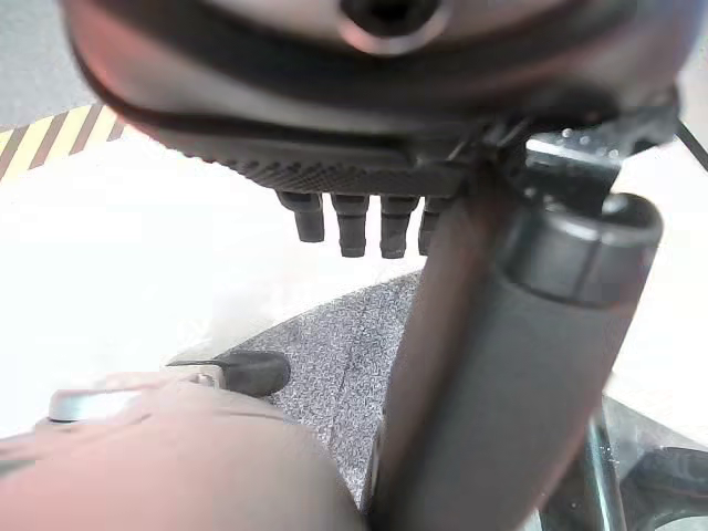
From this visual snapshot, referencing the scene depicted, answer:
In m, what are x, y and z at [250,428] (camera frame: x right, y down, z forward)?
(-0.045, 0.055, 0.124)

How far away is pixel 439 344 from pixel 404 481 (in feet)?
0.113

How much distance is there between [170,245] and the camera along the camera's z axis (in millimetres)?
575

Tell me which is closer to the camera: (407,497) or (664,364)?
(407,497)

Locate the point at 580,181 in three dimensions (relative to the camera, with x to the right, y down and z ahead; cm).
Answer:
(3.4, -1.6, 5.5)

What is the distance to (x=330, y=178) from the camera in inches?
3.00

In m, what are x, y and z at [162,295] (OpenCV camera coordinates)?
(-0.347, 0.026, 0.555)

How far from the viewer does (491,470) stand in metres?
0.068

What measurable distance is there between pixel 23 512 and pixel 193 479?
3.6 cm

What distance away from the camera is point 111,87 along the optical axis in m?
0.057

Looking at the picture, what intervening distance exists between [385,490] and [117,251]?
63.4 cm

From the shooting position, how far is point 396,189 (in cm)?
7.9

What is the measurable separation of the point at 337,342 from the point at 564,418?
0.579 metres

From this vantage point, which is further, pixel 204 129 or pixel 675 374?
pixel 675 374

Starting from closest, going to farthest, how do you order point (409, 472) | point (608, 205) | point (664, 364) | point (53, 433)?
point (608, 205)
point (409, 472)
point (53, 433)
point (664, 364)

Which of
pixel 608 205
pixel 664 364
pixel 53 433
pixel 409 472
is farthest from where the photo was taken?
pixel 664 364

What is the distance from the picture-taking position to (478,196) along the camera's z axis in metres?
0.065

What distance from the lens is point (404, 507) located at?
0.078 m

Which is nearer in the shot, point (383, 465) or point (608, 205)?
point (608, 205)

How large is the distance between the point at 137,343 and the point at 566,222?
2.079ft

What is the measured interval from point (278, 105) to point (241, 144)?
0.012m

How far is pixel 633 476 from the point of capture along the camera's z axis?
14.68 inches

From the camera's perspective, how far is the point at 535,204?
2.08 inches
